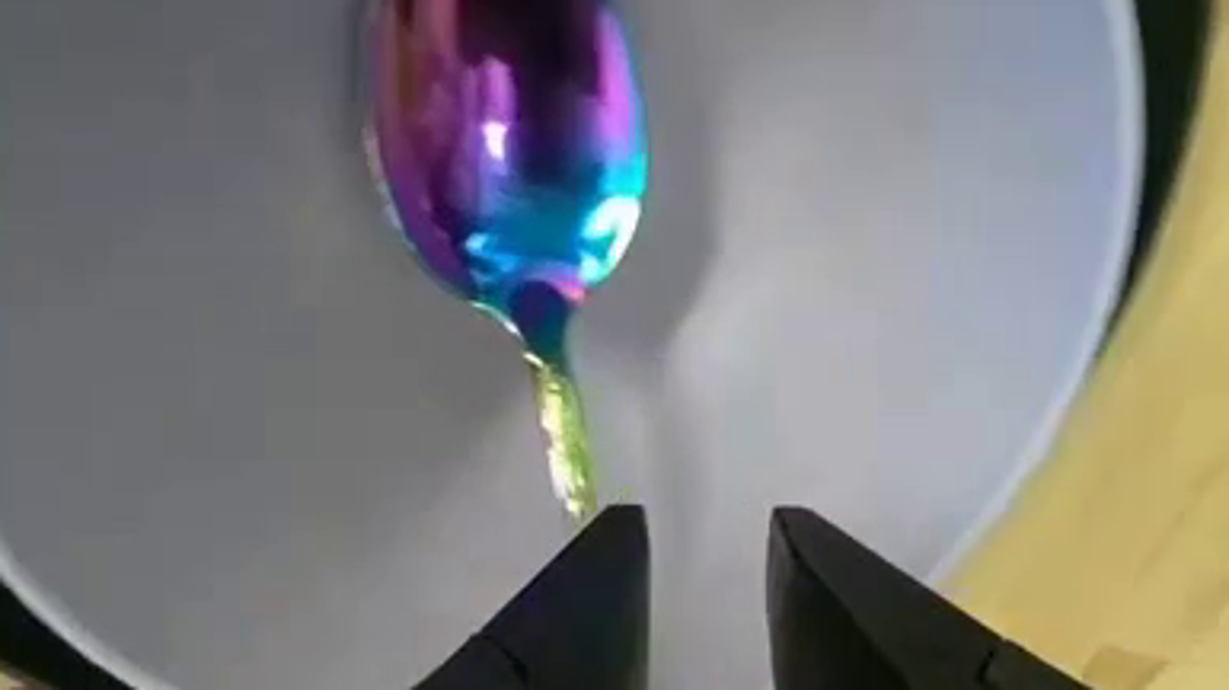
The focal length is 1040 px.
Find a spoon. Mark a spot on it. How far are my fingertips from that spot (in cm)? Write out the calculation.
Where the fingertips would meet: pixel (725, 560), depth ≈ 11.0 cm
Spoon: pixel (512, 87), depth ≈ 16.2 cm
Ahead = object depth - fingertip depth = 16.2 - 11.0 = 5.2 cm
Right of the fingertips ≈ -2.8 cm
Down from the fingertips ≈ -6.5 cm
Total distance = √(ahead² + right² + down²) = √(5.2² + (-2.8)² + (-6.5)²) = 8.8 cm
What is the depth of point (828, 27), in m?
0.192
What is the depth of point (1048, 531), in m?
0.287
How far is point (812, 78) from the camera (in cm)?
19.7
